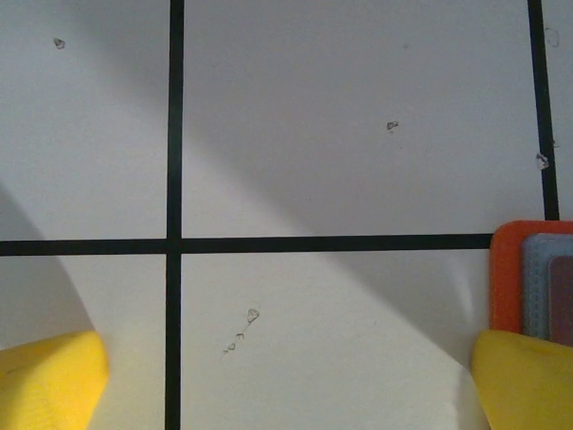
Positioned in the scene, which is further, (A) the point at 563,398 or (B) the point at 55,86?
(B) the point at 55,86

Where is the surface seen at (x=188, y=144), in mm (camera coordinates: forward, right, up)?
(99, -26, 19)

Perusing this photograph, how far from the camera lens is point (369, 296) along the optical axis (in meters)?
0.097

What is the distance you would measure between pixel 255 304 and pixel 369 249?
33 millimetres

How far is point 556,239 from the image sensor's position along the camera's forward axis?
9.4cm

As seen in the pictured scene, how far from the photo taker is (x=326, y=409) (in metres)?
0.094

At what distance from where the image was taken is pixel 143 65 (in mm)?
101

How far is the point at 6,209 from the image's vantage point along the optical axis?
0.318ft

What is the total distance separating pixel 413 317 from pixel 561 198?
5.1cm

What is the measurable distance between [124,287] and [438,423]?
0.087m

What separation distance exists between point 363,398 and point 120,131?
9.4 centimetres

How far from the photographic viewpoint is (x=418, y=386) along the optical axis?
95 mm

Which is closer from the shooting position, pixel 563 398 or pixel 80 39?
pixel 563 398

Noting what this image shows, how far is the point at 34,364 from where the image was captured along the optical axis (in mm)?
72

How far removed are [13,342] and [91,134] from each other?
0.057 meters

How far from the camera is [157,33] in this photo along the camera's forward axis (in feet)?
0.334

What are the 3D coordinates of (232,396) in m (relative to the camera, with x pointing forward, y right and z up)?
(0.094, -0.014, -0.046)

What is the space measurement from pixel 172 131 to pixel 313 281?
0.055 m

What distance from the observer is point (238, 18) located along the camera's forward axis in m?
0.103

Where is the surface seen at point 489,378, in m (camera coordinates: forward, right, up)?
(0.088, 0.048, -0.038)
